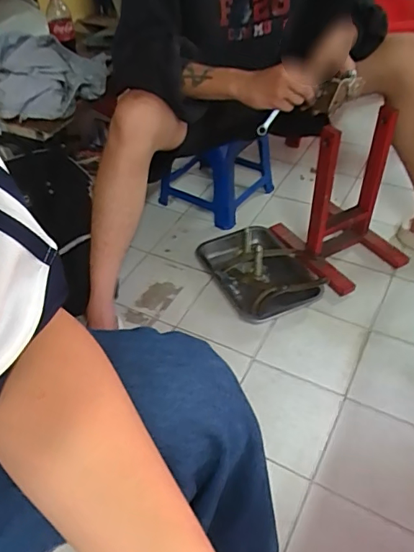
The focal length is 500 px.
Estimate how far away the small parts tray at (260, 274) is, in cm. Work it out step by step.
Opposite edges: (233, 231), (291, 310)
True size ≈ 24.1 cm
Apparent size = √((291 - 233)² + (310 - 231)²) = 98 px
Depth = focal length × true size / apparent size = 500 × 24.1 / 98 = 123.0 cm
